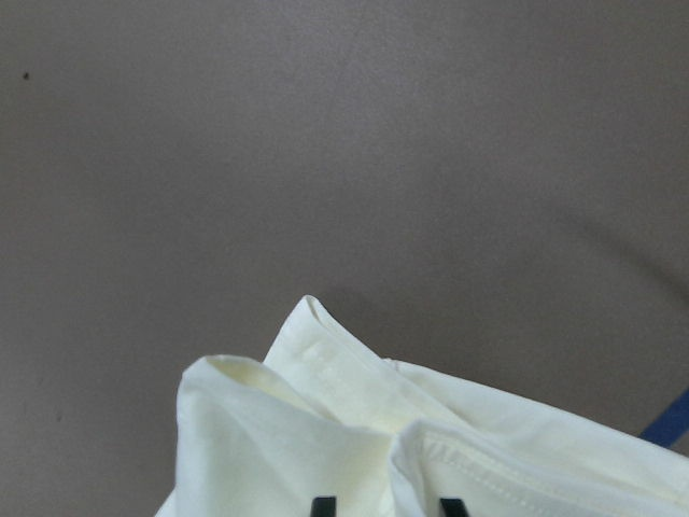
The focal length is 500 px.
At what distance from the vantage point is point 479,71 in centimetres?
20.1

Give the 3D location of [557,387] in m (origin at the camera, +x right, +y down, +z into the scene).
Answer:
(0.080, 0.049, 0.188)

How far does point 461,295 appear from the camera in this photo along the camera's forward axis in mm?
199

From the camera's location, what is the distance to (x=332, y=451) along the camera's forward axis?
206 mm

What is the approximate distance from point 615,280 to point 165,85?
214mm

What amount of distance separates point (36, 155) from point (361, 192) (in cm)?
17.3

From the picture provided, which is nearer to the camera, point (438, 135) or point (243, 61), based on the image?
point (438, 135)

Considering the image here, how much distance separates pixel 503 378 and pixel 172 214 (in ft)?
0.534

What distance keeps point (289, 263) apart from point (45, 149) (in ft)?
0.478

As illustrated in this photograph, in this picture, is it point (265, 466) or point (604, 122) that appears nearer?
point (604, 122)

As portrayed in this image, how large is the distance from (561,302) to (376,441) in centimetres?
9.1

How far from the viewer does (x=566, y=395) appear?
0.614 ft

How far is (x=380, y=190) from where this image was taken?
0.209 m

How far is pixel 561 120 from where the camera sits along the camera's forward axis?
192 mm

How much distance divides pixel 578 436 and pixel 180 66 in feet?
0.761

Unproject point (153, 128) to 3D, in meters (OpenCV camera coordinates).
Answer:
(-0.092, -0.061, 0.239)

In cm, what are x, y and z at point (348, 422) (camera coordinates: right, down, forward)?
(0.1, 6.8, 20.5)

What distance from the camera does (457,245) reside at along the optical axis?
201 mm

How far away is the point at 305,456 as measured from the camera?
21.2 cm

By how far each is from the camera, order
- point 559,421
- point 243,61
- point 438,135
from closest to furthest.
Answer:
point 559,421 → point 438,135 → point 243,61

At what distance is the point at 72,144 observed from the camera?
250 mm

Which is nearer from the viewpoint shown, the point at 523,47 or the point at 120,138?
the point at 523,47

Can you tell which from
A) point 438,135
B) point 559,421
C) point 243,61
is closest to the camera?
point 559,421
